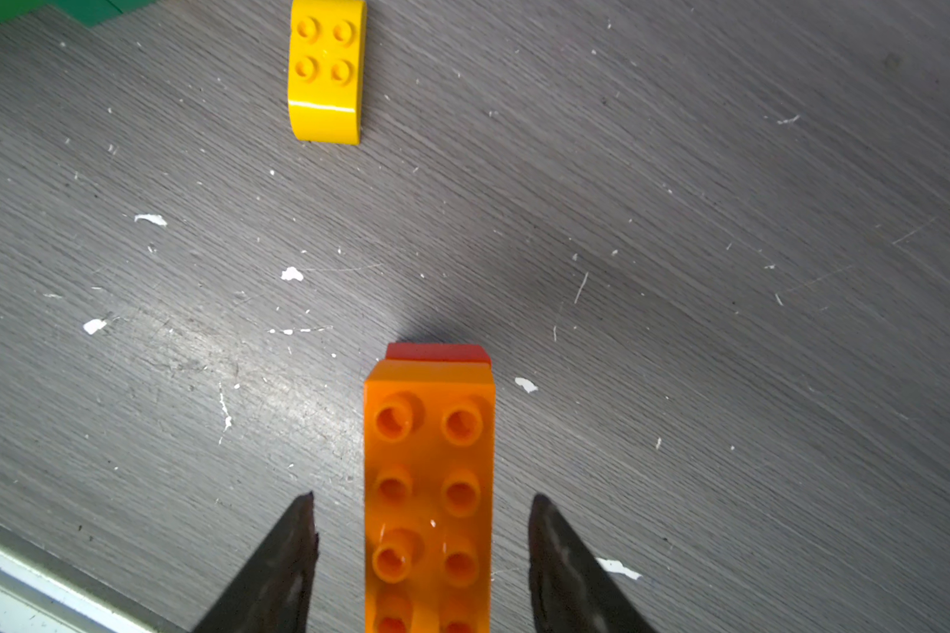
The gripper needs to line up with the yellow brick near (328, 20); what side-to-side move does that take, in m?

Should be 0.047 metres to the left.

How far would the fingers have to move in a straight line to touch the orange lego brick near (427, 401), in m?

Around 0.025 metres, I'd say.

How far off is the yellow brick near (328, 20) from whoever took this picture, in m?

I'd say 0.177 metres.

How should the TCP move vertically in its camera image, up or down, to point straight at the yellow brick near (328, 20)?

That's a move up.

